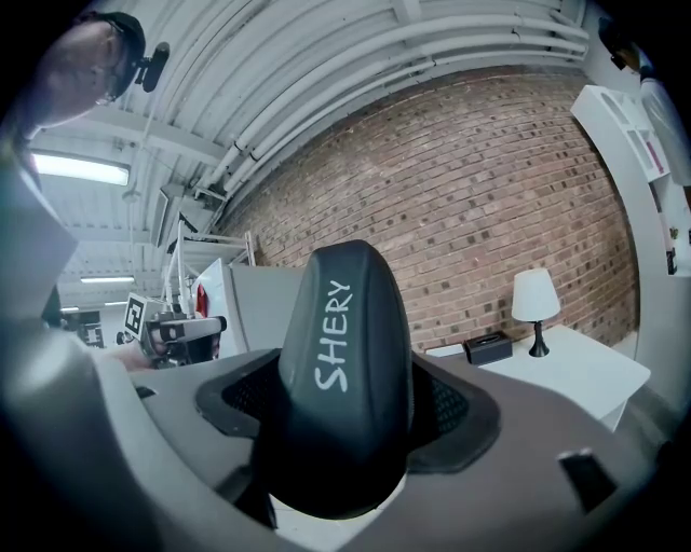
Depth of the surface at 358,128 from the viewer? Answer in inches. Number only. 37.8
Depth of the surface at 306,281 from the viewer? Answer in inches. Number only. 4.0
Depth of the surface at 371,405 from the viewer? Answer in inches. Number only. 2.4
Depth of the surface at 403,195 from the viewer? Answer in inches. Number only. 33.4
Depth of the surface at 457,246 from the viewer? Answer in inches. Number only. 28.8
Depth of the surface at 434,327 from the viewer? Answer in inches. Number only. 30.9
